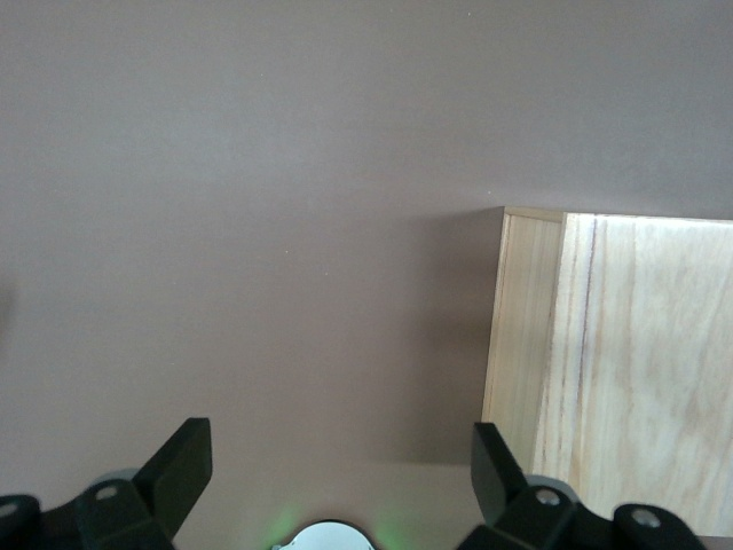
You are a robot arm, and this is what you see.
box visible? Yes.
